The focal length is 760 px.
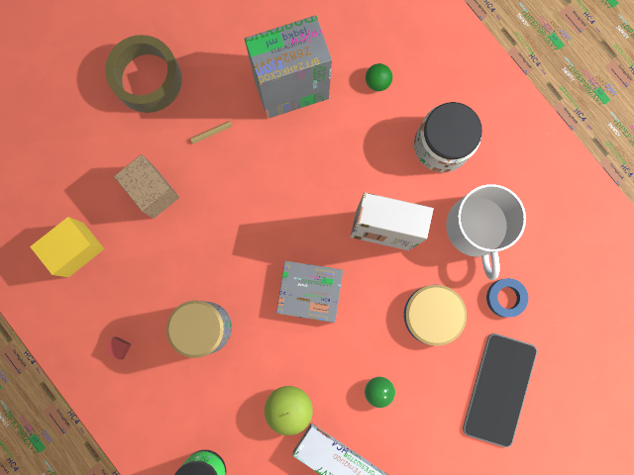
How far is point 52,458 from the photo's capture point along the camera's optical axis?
1773mm

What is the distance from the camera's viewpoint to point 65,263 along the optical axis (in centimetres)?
102.8

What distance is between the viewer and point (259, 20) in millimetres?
1138

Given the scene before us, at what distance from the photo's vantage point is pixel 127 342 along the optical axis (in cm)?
107.9

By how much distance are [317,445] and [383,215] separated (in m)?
0.338

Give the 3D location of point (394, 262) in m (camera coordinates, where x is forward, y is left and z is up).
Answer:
(1.103, -0.112, -0.036)

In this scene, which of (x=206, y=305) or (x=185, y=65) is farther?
(x=185, y=65)

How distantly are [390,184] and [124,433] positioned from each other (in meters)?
0.520

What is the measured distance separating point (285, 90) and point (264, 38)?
84mm

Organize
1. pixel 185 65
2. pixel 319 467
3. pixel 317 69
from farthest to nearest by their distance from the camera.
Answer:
pixel 185 65, pixel 319 467, pixel 317 69

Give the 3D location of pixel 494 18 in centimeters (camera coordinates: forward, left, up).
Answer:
(188.7, -44.0, 54.2)

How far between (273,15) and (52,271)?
0.490 metres

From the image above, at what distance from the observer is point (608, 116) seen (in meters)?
1.864

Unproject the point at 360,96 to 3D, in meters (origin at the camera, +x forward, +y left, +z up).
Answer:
(1.127, -0.064, 0.208)

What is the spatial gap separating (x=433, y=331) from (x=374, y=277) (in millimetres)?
114

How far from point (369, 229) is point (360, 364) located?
0.752ft

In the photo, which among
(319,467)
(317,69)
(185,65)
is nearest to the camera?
(317,69)

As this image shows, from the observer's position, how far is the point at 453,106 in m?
1.030

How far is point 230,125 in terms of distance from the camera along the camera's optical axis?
3.654 ft

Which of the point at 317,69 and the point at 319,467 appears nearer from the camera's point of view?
the point at 317,69

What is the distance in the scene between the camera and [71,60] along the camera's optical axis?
1130 millimetres

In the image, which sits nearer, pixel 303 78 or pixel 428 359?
pixel 303 78

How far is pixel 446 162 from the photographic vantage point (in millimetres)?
1043
